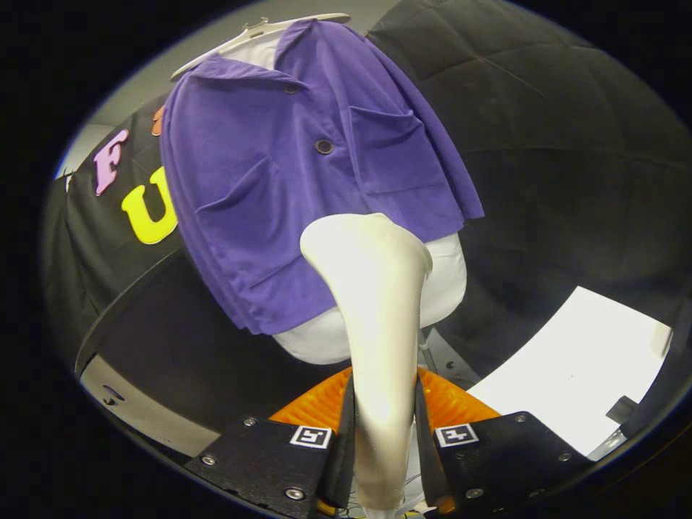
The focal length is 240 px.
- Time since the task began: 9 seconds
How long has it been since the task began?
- It has been 9 seconds since the task began.
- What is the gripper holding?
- A smooth white handheld device
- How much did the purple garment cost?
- The photo can't tell us what the garment cost.
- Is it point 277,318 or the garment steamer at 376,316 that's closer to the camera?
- the garment steamer at 376,316
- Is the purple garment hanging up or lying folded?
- It is hanging up on a hanger.
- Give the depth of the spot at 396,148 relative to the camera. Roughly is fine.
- 27 cm
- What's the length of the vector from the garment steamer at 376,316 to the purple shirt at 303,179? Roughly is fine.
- 23 cm
